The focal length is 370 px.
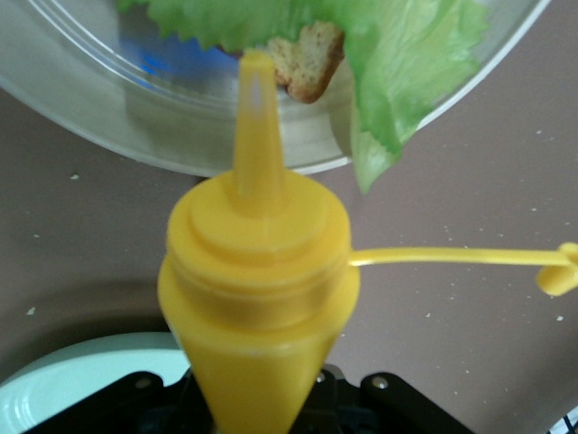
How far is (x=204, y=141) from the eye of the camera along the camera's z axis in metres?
0.137

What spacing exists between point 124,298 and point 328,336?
0.485 ft

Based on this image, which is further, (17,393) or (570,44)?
(17,393)

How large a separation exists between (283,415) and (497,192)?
176mm

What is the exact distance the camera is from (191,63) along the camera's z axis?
13.2cm

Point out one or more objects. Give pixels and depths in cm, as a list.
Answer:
- lettuce (404, 63): 12.2 cm
- bottle (258, 271): 7.1 cm

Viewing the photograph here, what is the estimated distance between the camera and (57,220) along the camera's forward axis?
0.547 ft

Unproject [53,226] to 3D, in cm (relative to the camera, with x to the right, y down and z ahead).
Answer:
(-10.9, 0.5, 16.8)

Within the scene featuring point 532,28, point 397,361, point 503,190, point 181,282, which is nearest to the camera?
point 181,282

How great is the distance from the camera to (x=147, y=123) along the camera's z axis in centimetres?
13.0

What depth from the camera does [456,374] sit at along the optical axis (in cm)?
32.3

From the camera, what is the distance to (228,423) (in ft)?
0.310

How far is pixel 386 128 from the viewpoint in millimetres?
110

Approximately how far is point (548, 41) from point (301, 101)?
11.8cm

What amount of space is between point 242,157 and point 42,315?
0.180 meters

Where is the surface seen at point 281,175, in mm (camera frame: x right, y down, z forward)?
(-2, -9, 83)

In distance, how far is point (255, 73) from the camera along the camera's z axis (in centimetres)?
9.0

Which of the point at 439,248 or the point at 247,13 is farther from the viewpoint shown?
the point at 439,248
